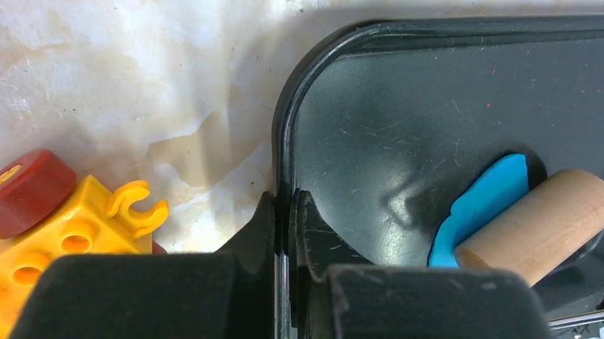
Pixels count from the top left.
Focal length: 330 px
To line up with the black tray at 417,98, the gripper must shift right.
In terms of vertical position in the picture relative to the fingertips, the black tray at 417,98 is further up.
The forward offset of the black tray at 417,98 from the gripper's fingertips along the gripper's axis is 0.041 metres.
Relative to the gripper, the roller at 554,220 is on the right.
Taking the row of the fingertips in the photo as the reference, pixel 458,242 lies below it.
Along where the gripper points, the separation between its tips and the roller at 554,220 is 0.018 metres.
